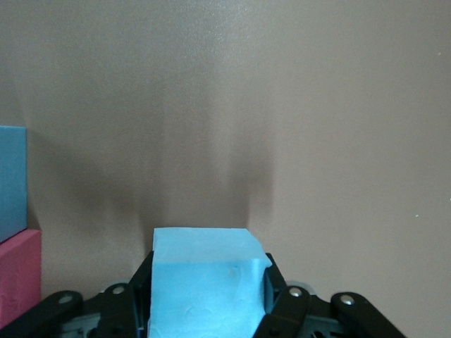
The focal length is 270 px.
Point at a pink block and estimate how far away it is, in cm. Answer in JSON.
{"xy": [21, 250], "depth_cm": 14.3}
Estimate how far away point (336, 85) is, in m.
0.186
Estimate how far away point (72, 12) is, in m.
0.153
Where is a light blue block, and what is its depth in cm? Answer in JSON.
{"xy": [207, 270], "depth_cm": 12.3}
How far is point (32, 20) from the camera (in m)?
0.150
